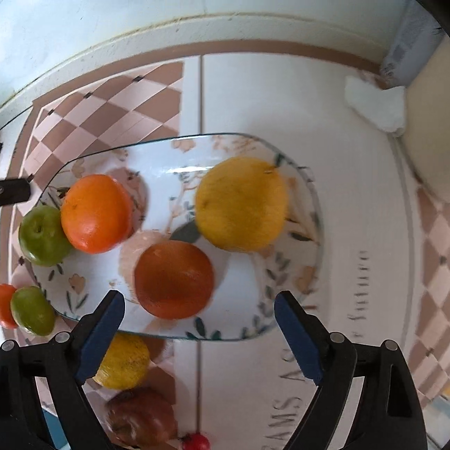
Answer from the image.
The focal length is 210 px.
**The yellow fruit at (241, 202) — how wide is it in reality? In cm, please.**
5 cm.

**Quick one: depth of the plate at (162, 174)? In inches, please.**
7 in.

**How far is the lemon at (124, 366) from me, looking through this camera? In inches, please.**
5 in.

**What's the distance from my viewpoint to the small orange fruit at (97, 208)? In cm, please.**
14 cm.

